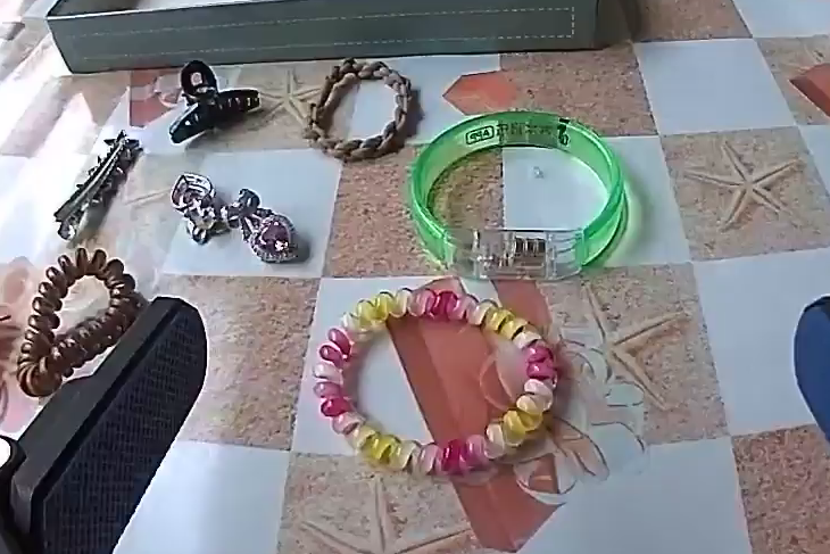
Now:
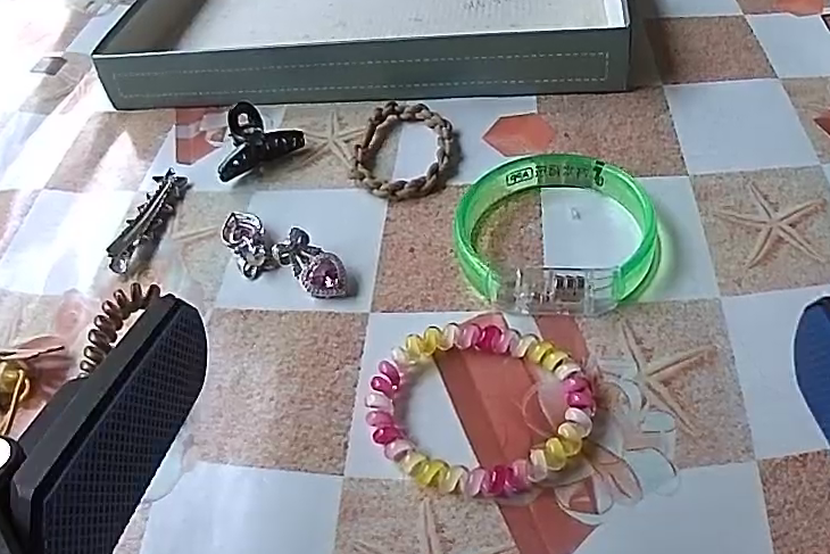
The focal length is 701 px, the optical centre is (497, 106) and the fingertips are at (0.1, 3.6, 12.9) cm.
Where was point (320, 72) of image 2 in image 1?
[276, 29]
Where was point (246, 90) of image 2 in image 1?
[201, 49]
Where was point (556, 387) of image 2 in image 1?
[515, 356]
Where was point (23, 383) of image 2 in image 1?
out of view
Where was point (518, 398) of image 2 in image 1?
[474, 368]
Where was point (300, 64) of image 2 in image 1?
[257, 21]
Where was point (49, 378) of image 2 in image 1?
out of view
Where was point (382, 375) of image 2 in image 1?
[332, 344]
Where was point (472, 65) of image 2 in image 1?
[433, 21]
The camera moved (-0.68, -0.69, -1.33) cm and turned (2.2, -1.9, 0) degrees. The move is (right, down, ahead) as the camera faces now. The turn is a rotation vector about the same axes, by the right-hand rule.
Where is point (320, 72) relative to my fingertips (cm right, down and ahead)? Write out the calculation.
In image 1: (276, 29)
Lens distortion: too large to triangulate
Depth by eye ~ 34.0 cm
Right of the camera ~ -8.8 cm
Down from the camera ~ -1.7 cm
Offset = (right, down, depth) - fingertips = (-8.8, -1.7, 34.0) - (0.1, 3.6, 12.9) = (-8.9, -5.3, 21.1) cm
Would the fingertips close on that exact spot? no
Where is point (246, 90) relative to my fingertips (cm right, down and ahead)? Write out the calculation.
In image 1: (201, 49)
Lens distortion: too large to triangulate
Depth by eye ~ 34.9 cm
Right of the camera ~ -13.1 cm
Down from the camera ~ -0.8 cm
Offset = (right, down, depth) - fingertips = (-13.1, -0.8, 34.9) - (0.1, 3.6, 12.9) = (-13.2, -4.4, 22.0) cm
Would the fingertips close on that exact spot? no
